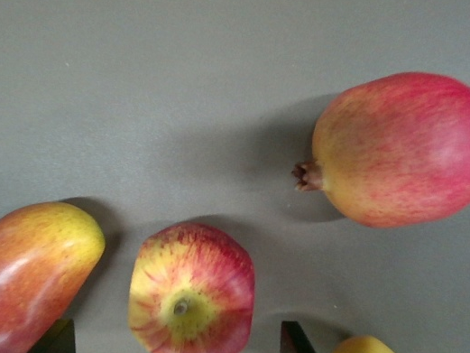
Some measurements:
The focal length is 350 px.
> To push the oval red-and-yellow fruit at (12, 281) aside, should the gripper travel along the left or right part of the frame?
left
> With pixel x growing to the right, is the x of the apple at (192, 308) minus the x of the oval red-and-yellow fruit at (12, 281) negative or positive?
positive
